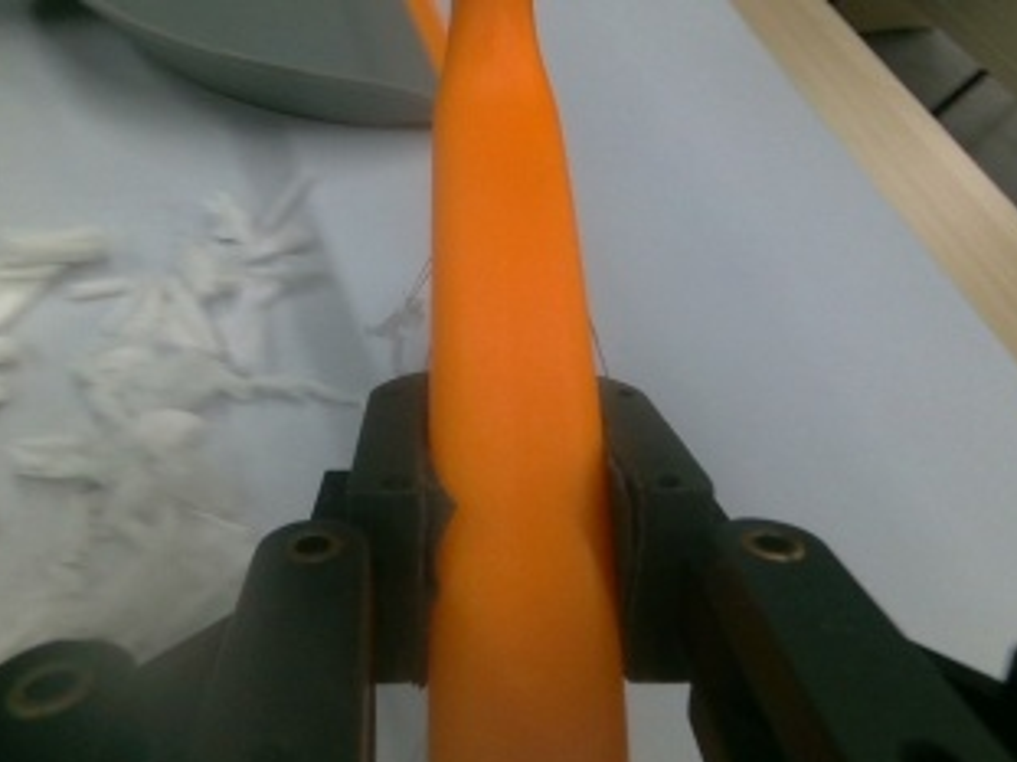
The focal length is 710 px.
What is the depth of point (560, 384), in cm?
8.6
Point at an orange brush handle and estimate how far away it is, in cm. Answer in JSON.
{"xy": [524, 681], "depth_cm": 7.4}
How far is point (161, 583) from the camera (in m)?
0.17
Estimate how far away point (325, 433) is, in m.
0.20
